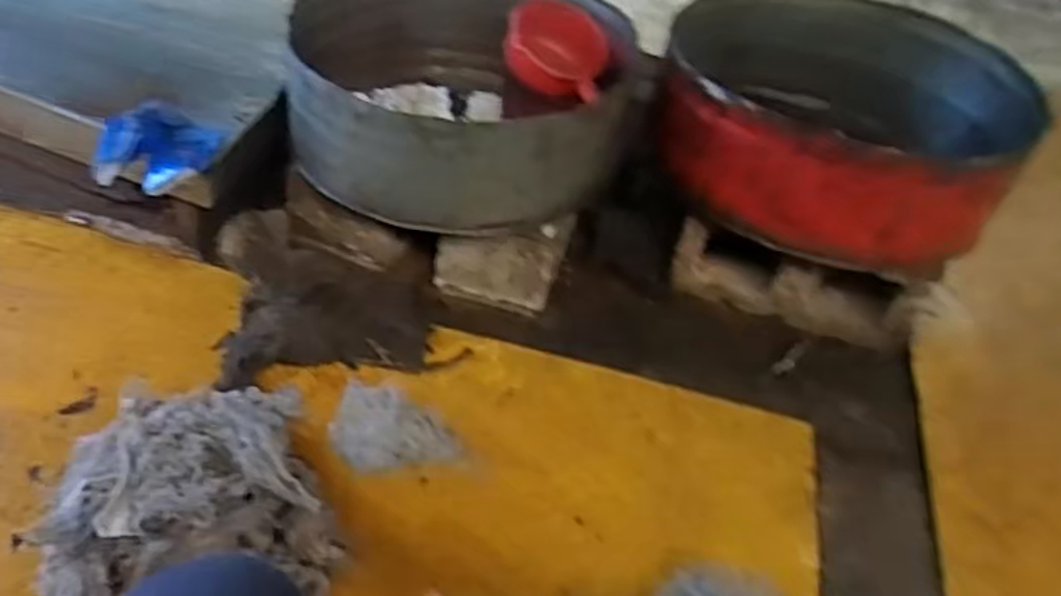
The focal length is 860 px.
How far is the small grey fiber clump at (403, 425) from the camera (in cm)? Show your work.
Opposite edges: (328, 439), (457, 439)
Real size ≈ 17.0 cm
Apparent size = 457 - 328 = 129 px
Depth = focal length × real size / apparent size = 860 × 17.0 / 129 = 113.3 cm
